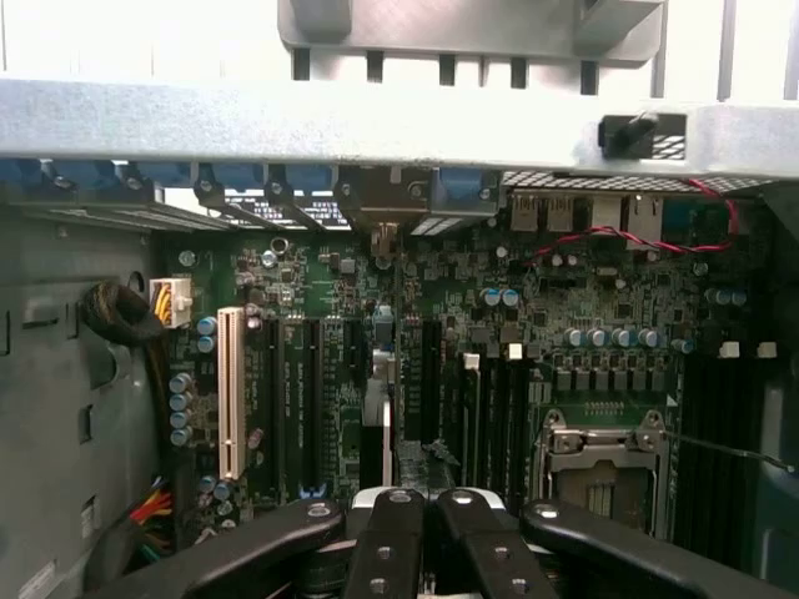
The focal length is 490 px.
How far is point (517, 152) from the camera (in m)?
0.104
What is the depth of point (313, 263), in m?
0.254
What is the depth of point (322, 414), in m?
0.258
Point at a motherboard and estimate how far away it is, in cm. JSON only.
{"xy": [508, 342], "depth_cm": 25.7}
